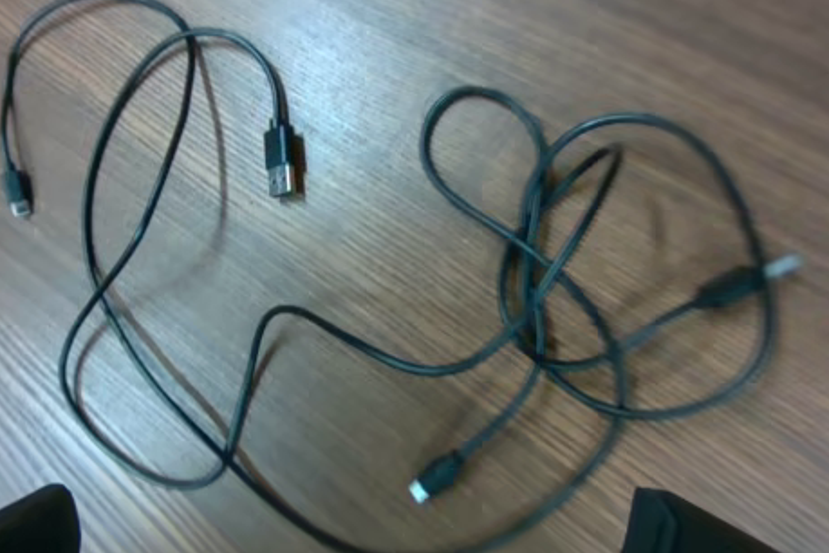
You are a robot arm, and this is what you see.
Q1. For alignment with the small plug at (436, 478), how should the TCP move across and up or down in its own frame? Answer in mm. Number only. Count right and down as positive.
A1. 29, 87

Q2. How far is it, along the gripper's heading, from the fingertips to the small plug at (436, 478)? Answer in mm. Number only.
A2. 109

